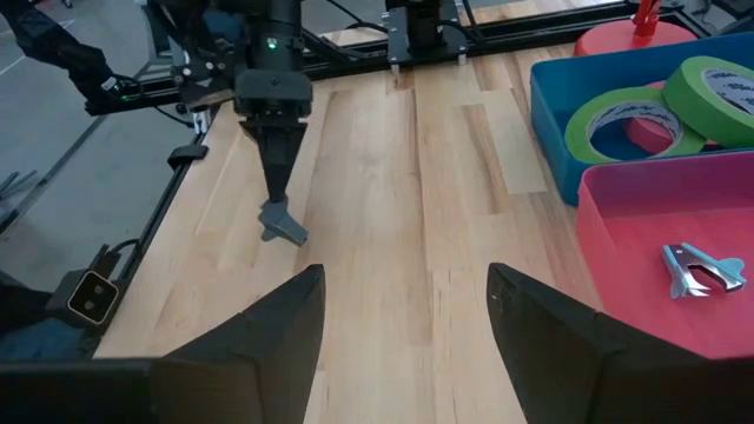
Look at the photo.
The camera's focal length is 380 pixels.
(1) Look at the light blue staple remover: is the blue bin at pixel (569, 80) to its left or its right in the photo?
Solution: left
(2) Getting the blue bin at pixel (569, 80) to the tape means moving it which way on screen, right or left?
Solution: right
(3) The blue bin at pixel (569, 80) won't move. To reach it, does the light blue staple remover go up or down in the image?
Solution: up
(4) With respect to the tape, does the light blue staple remover appear down or up in the frame?
Solution: down
